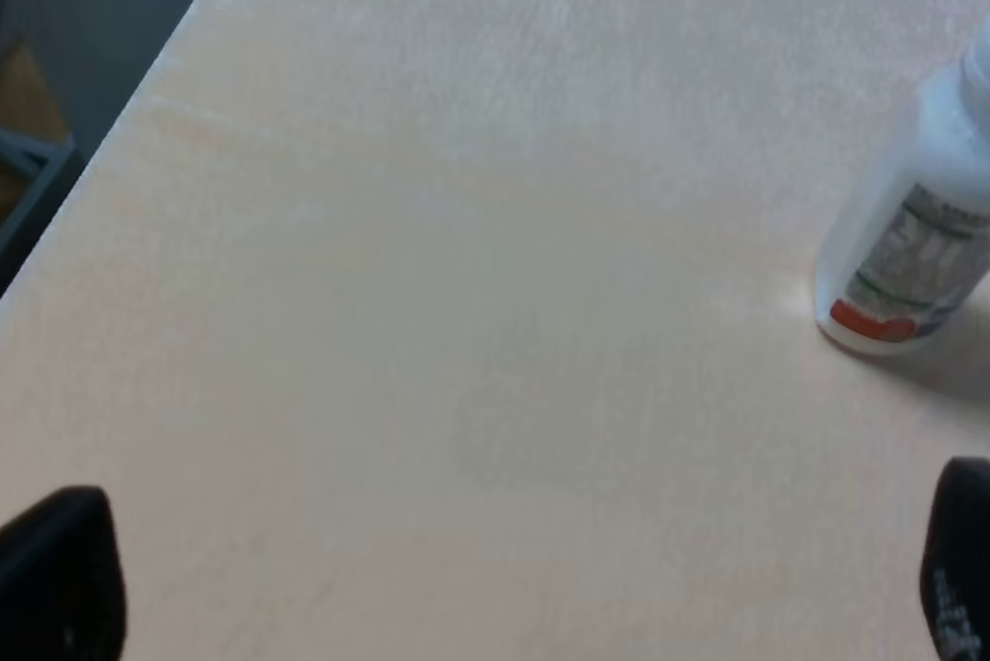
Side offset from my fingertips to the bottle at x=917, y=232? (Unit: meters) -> 0.156 meters right
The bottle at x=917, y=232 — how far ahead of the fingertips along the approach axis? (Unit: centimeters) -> 24.2 centimeters
